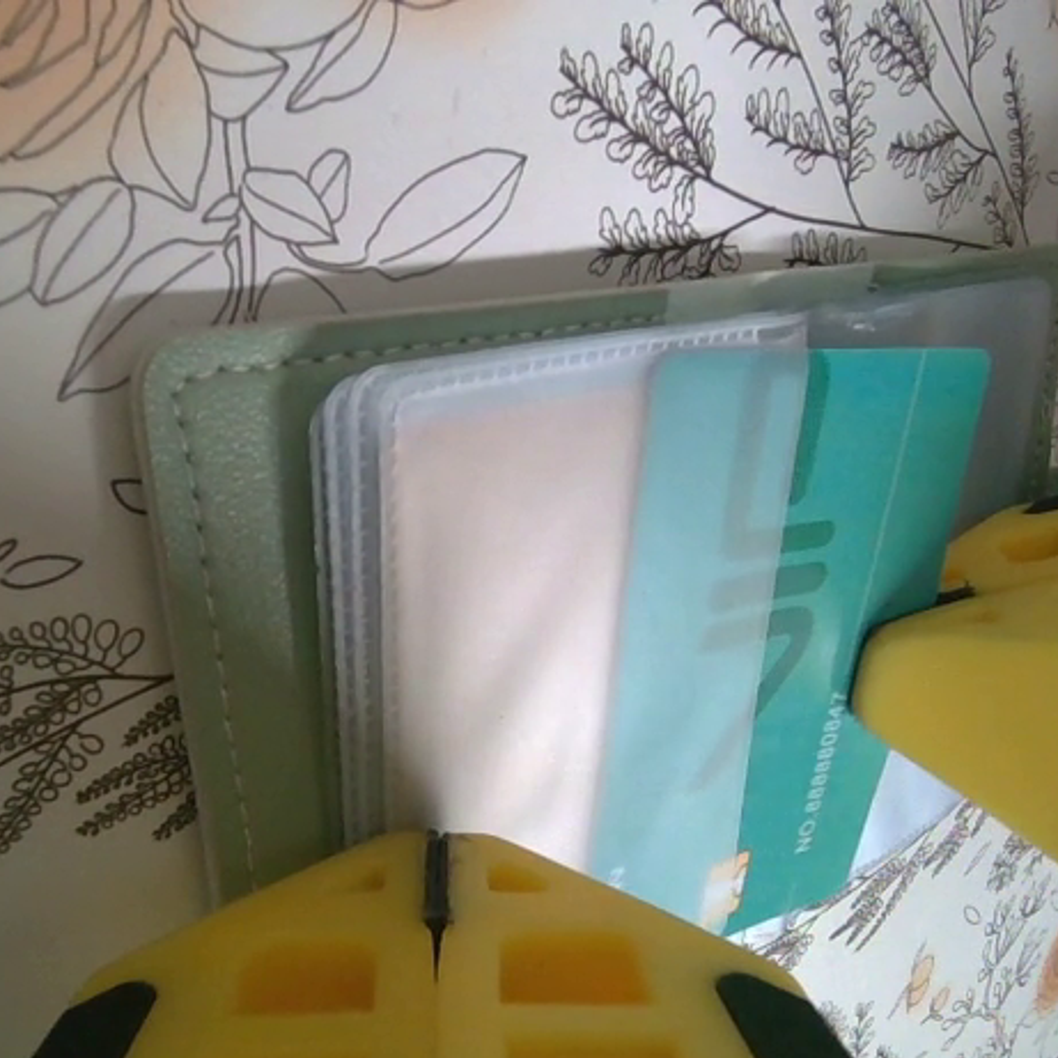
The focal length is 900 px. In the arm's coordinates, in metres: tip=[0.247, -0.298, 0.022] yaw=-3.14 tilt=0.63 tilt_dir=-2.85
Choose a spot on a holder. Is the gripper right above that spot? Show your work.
Holder: at (214, 623)
Going straight down, the gripper lands at: (384, 836)
Error right in the image ≈ -0.019 m
Error up in the image ≈ 0.031 m
Image right, in the arm's axes = (cos(yaw), sin(yaw)) = (cos(-3.14), sin(-3.14)) = (-1.000, -0.002)
Image up, in the arm's axes = (-sin(yaw), cos(yaw)) = (0.002, -1.000)
Move = error right · image right + error up · image up = -0.019 · (-1.000, -0.002) + 0.031 · (0.002, -1.000) = (0.019, -0.031) m
New position = tip + move = (0.247, -0.298) + (0.019, -0.031) = (0.266, -0.329) m
Length of the move = √(0.019² + (-0.031)²) = 0.036 m
Lined up (within 0.02 m)? 0.036 ≥ 0.02, so no
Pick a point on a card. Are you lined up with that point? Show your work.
Card: at (822, 600)
Going straight down, the gripper lands at: (384, 836)
Error right in the image ≈ 0.060 m
Error up in the image ≈ 0.020 m
Image right, in the arm's axes = (cos(yaw), sin(yaw)) = (cos(-3.14), sin(-3.14)) = (-1.000, -0.002)
Image up, in the arm's axes = (-sin(yaw), cos(yaw)) = (0.002, -1.000)
Move = error right · image right + error up · image up = 0.060 · (-1.000, -0.002) + 0.020 · (0.002, -1.000) = (-0.060, -0.020) m
New position = tip + move = (0.247, -0.298) + (-0.060, -0.020) = (0.187, -0.318) m
Length of the move = √((-0.060)² + (-0.020)²) = 0.063 m
Lined up (within 0.02 m)? 0.063 ≥ 0.02, so no
